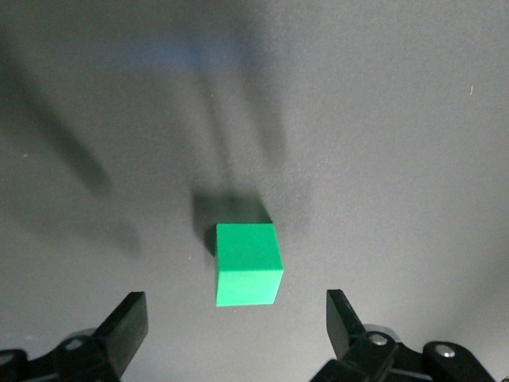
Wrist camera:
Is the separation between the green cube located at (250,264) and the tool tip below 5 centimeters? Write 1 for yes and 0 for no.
1
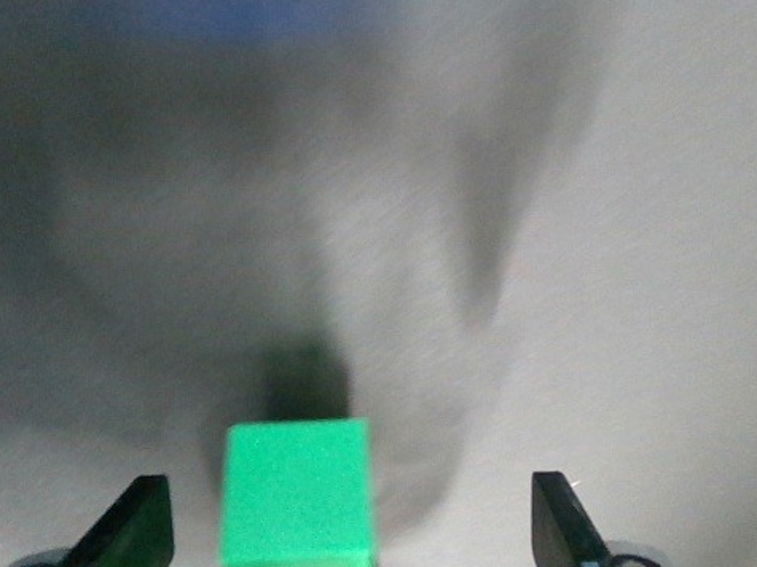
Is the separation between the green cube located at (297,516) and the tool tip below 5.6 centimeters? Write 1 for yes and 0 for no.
1
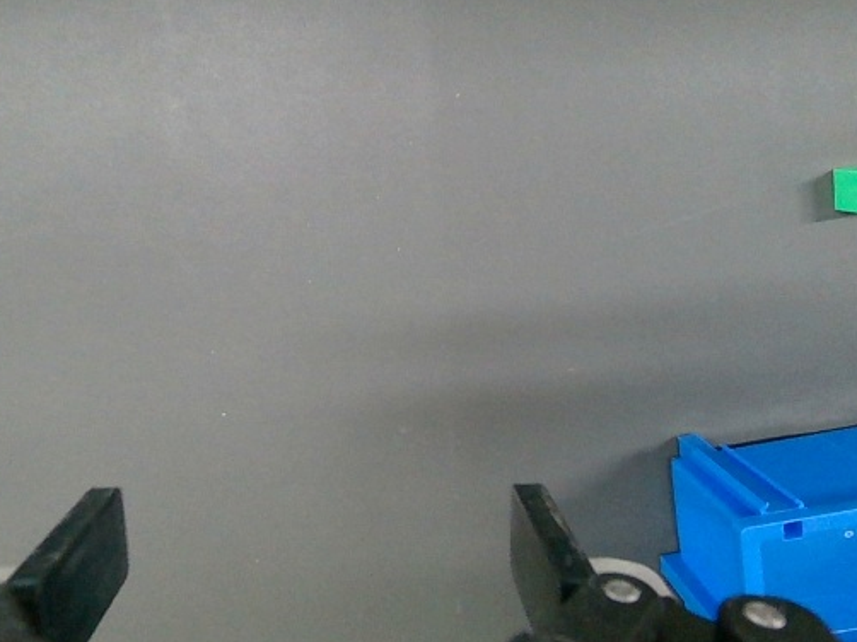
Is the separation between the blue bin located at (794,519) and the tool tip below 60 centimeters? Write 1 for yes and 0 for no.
1
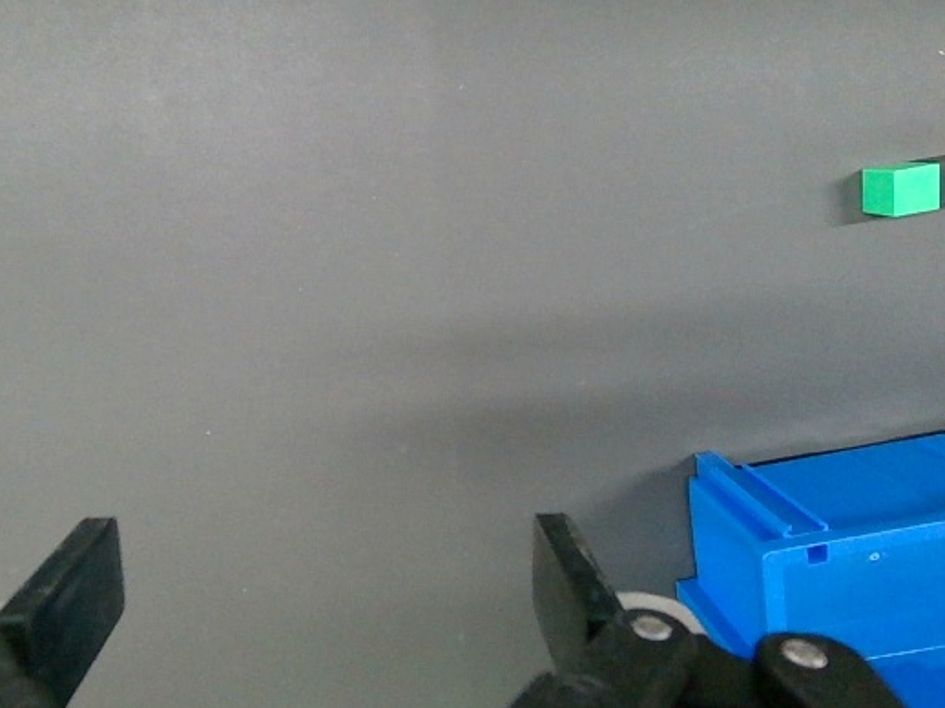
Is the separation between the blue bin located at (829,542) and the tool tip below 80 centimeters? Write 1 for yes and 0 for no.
1
